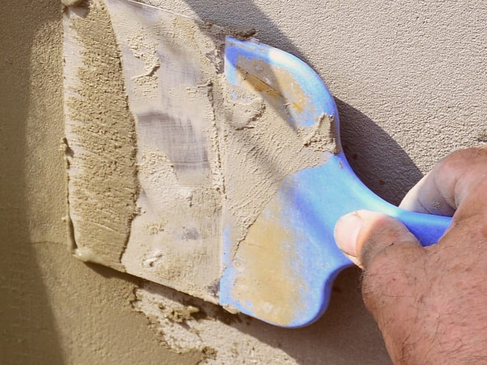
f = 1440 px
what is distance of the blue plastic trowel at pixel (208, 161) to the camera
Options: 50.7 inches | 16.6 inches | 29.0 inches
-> 29.0 inches
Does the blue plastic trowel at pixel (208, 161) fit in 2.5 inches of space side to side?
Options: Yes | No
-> No
